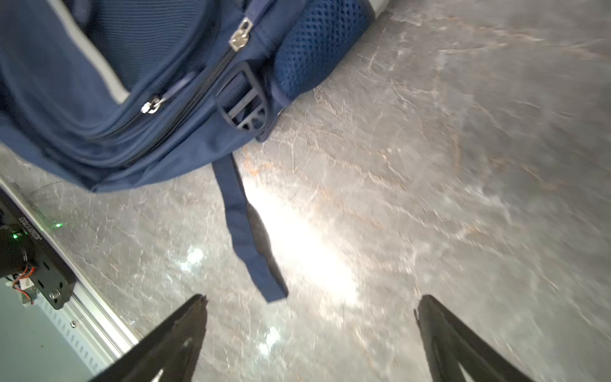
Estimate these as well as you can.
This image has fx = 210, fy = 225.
Moving straight along its axis, the tool tip reaches the level of the backpack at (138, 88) after 108 millimetres.
The fingertips will meet the zipper run at (240, 36) after a gripper-frame move of 42 millimetres to the left, 106 millimetres up and 92 millimetres forward.
The lateral and vertical move bringing the gripper in line with the backpack is 126 millimetres to the left and 78 millimetres up.
